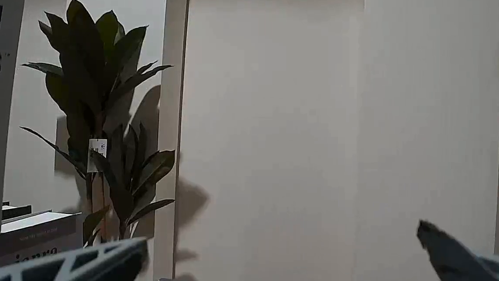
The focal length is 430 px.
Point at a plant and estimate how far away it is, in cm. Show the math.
Position in the image: (96, 77)
Endpoints: (89, 14), (103, 221)
Apparent size = √((103 − 89)² + (221 − 14)²) = 207 px
Actual size ≈ 73.7 cm
Depth = focal length × actual size / apparent size = 430 × 73.7 / 207 = 153.1 cm
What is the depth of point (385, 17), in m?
1.552
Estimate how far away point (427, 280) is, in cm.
149.2
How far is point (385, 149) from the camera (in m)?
1.535
